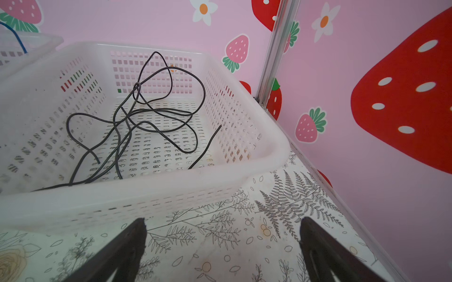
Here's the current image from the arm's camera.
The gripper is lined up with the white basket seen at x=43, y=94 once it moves 20.4 centimetres left and 4.7 centimetres up.
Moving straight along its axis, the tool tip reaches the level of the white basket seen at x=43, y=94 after 12.3 centimetres.
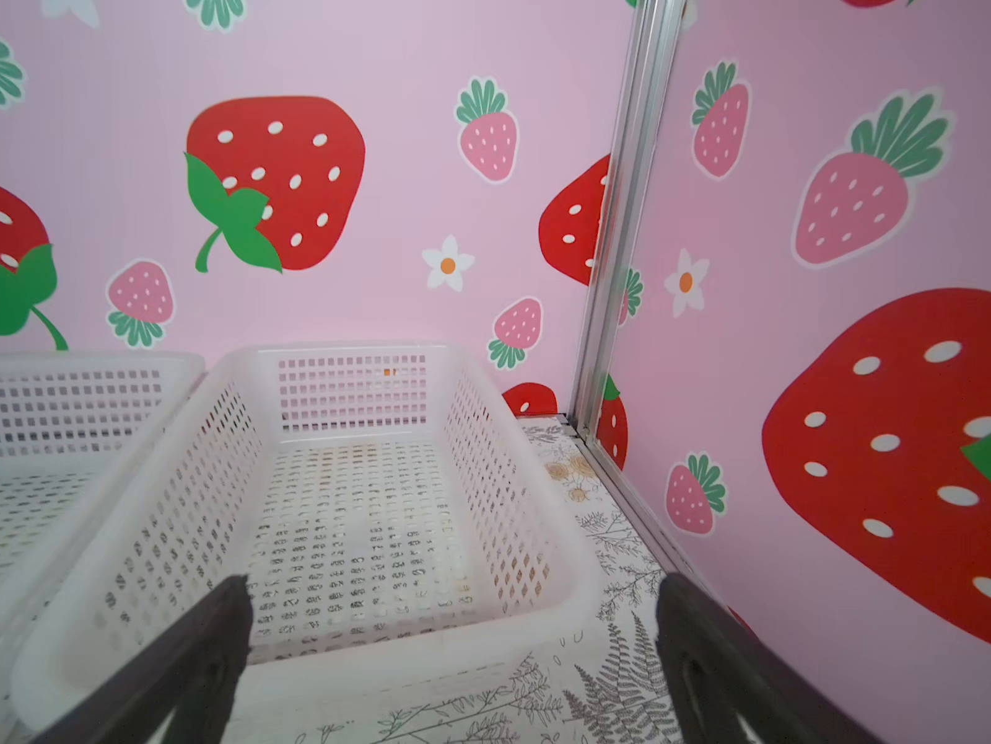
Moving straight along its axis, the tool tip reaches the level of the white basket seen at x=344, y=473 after 27.6 centimetres.
